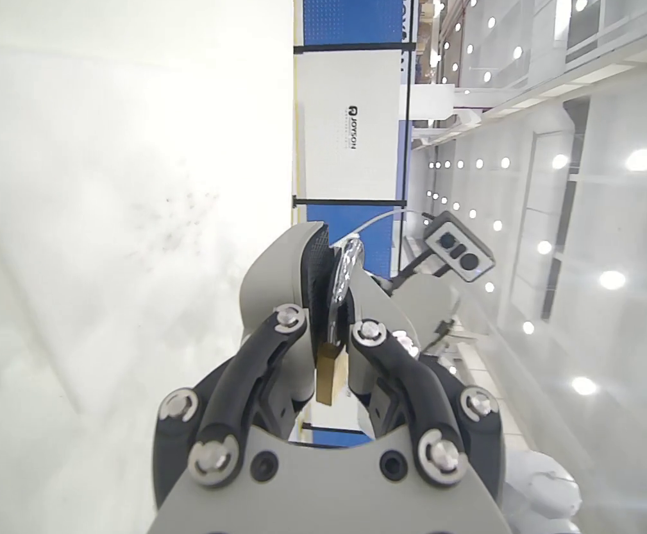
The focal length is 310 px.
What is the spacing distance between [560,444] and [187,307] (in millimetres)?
10521

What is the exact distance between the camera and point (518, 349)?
9.369 metres

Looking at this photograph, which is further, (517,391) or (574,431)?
(517,391)

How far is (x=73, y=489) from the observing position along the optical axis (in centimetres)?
18.9

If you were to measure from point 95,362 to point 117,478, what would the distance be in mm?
99

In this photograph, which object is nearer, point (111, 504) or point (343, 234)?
point (111, 504)

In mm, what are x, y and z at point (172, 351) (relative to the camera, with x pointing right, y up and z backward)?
(-136, -76, -281)

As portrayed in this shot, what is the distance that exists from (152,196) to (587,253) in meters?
9.339

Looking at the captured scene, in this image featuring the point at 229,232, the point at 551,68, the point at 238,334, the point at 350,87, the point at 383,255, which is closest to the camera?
the point at 229,232

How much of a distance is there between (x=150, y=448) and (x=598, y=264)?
9.086 m

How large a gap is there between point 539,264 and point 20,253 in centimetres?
1061.3

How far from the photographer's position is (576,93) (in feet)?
22.309

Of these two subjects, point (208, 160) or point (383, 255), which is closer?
point (208, 160)

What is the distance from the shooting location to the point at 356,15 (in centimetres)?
248.7

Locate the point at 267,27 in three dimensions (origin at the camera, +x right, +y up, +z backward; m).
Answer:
(-0.082, 0.348, -0.425)

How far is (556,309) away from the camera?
788.5 cm

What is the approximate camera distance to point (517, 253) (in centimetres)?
924.0

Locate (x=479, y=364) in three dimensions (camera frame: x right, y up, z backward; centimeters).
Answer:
(517.4, -324.1, -994.5)

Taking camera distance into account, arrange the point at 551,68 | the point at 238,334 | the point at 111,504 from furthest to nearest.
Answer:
the point at 551,68 > the point at 238,334 > the point at 111,504

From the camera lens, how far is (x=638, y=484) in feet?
17.650

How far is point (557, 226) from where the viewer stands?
786.1 cm

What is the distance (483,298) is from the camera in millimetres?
10772

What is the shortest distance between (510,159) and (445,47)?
17.082 feet
